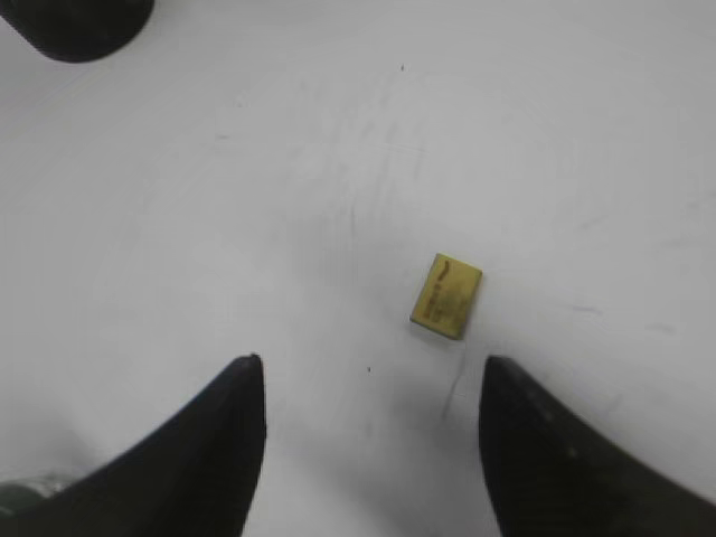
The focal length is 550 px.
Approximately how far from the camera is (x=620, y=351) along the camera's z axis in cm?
22.9

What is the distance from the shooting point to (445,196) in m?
0.256

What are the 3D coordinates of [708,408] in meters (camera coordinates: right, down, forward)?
(0.139, 0.064, 0.220)

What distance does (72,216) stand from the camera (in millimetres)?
272

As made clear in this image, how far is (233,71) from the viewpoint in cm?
28.7

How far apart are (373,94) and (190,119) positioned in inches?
3.68

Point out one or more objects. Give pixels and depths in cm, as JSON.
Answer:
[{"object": "eraser", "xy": [446, 295], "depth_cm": 23.1}]

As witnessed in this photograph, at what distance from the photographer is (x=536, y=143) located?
0.849 ft

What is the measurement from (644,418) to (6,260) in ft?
0.968

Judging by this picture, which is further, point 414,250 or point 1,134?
point 1,134

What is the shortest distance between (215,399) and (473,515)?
0.161 metres

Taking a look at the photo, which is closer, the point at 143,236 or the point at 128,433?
the point at 128,433

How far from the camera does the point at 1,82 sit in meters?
0.299

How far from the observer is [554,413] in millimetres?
92

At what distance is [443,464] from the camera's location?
22.3 cm

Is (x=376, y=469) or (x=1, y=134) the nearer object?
(x=376, y=469)

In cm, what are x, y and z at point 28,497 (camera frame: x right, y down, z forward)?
(-12.5, 9.5, 20.9)

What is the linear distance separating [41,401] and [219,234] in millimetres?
107
